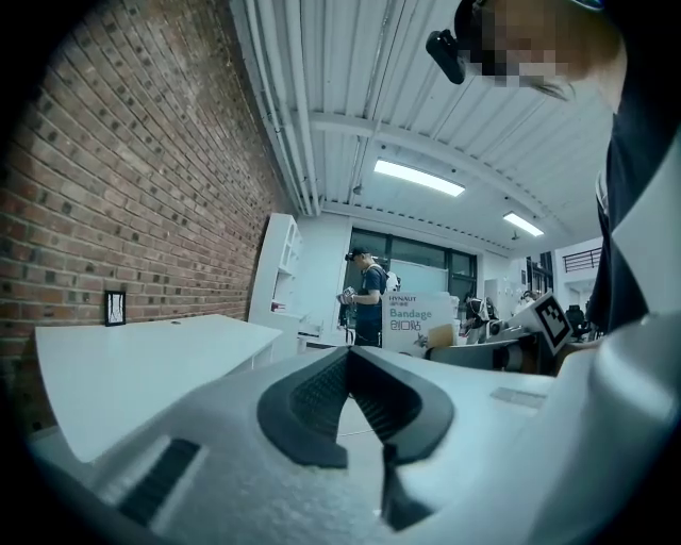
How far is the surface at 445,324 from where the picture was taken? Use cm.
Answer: It's roughly 16.3 centimetres from the lens.
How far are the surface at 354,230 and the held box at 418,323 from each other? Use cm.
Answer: Around 358.5 centimetres, point to point.
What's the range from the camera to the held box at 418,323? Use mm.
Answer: Approximately 169 millimetres.
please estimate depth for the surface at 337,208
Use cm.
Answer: Estimated at 327.2 centimetres.
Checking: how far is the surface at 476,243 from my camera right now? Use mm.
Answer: Looks like 3625 millimetres.
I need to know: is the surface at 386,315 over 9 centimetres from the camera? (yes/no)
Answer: Yes.
